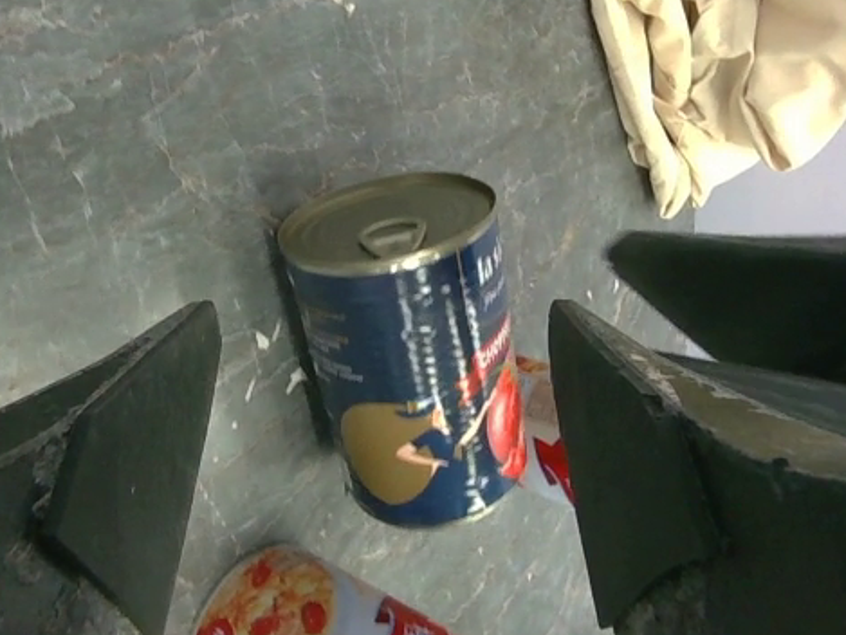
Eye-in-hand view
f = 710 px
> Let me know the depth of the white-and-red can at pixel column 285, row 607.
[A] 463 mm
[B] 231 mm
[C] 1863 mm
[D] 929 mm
[B] 231 mm
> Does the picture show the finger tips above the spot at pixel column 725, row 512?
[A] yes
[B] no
[A] yes
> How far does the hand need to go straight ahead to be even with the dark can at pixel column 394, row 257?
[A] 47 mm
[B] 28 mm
[A] 47 mm
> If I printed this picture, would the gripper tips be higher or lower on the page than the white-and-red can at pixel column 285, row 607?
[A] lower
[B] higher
[B] higher
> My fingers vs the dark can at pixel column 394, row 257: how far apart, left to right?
3 mm right
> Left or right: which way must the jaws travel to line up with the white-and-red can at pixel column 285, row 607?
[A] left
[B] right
[A] left
